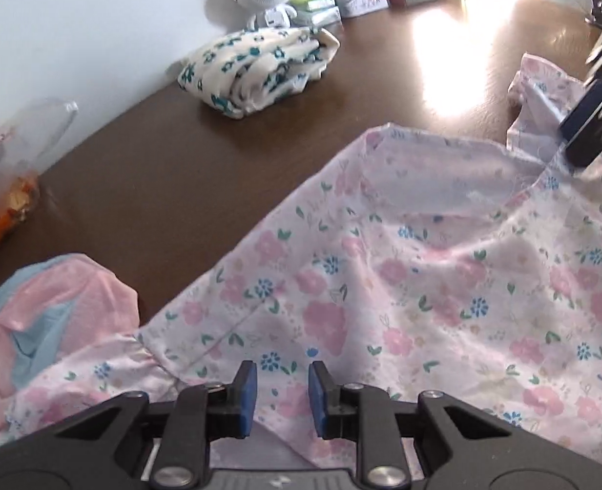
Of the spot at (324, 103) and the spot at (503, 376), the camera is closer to the spot at (503, 376).
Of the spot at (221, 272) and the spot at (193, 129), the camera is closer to the spot at (221, 272).
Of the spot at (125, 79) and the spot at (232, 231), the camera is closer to the spot at (232, 231).
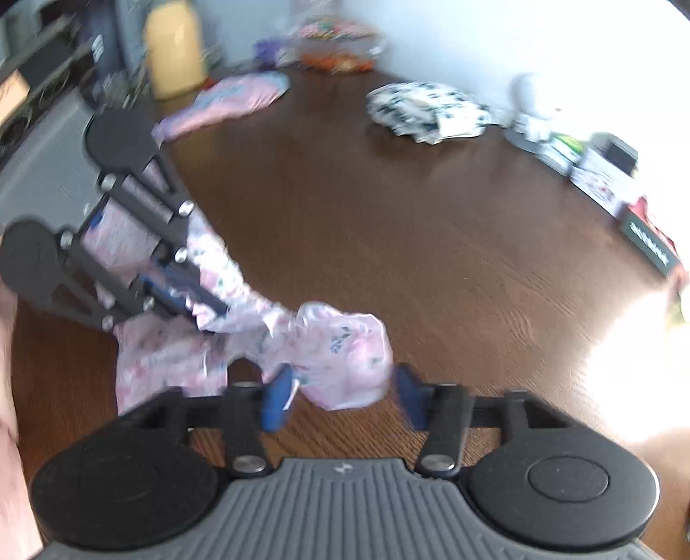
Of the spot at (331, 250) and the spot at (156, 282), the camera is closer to the spot at (156, 282).
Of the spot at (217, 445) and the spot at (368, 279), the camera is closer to the spot at (217, 445).
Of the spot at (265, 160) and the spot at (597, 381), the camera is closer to the spot at (597, 381).
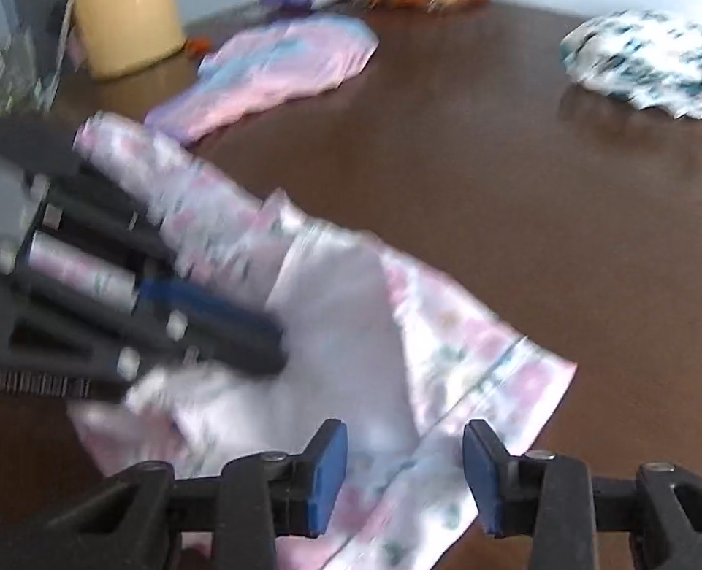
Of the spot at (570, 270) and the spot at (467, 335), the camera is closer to the spot at (467, 335).
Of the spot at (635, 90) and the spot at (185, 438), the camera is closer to the spot at (185, 438).
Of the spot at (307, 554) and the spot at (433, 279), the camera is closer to the spot at (307, 554).
